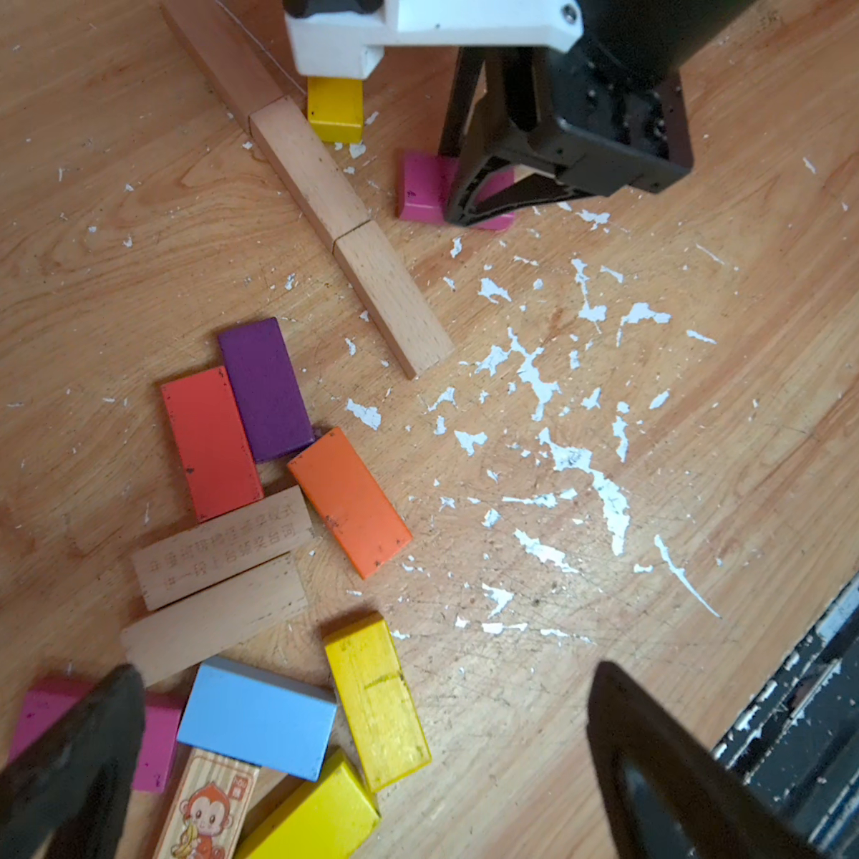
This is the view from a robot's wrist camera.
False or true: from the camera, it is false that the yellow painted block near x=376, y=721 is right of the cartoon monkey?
False.
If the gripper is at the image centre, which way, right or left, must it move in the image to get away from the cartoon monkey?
Right.
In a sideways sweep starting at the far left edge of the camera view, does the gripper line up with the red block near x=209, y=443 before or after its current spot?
Before.
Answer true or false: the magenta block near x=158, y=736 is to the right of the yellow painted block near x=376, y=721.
False.
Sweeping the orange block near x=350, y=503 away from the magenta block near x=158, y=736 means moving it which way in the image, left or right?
Right.
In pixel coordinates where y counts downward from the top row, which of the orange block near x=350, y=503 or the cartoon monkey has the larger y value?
The cartoon monkey.
